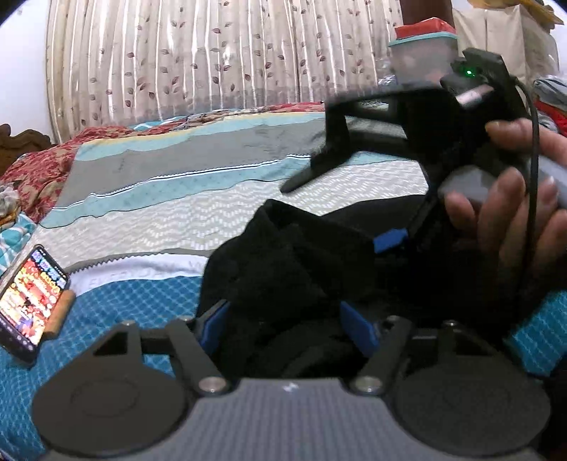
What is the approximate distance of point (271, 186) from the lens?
0.535 metres

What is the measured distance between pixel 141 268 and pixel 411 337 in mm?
306

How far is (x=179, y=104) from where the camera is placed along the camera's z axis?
1.146 m

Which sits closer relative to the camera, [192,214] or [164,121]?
[192,214]

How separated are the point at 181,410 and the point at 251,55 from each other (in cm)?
151.6

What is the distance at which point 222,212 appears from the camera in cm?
43.3

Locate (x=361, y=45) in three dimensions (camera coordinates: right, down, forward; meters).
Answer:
(0.406, -1.166, 1.190)

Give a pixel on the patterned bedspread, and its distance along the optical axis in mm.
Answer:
(160, 213), 472 mm

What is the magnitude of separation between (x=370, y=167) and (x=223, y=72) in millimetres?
1067

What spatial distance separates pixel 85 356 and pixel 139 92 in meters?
1.494

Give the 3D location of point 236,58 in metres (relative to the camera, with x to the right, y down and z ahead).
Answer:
(-0.298, -0.980, 1.118)

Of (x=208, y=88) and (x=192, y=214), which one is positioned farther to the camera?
(x=208, y=88)

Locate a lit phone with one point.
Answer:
(32, 298)

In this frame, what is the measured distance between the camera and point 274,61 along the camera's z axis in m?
1.180

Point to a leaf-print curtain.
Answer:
(213,53)

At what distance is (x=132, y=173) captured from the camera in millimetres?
613

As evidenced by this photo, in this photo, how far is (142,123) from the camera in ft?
3.716

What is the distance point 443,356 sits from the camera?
6.7 centimetres

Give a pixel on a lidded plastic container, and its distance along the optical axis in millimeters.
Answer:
(422, 53), 945 millimeters

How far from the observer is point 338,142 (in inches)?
5.15

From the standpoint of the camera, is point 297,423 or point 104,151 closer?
point 297,423
